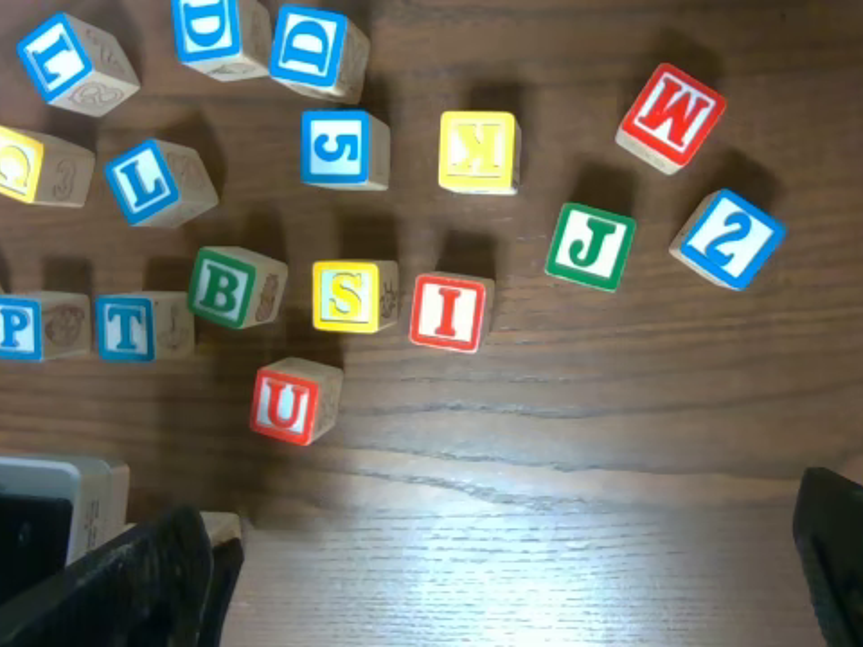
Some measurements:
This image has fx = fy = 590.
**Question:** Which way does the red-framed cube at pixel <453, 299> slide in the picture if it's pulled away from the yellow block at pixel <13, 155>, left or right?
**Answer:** right

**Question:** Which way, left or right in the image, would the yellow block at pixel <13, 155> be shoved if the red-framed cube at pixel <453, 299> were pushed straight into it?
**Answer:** left

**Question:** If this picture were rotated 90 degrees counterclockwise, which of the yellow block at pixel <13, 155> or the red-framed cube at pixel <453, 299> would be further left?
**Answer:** the yellow block

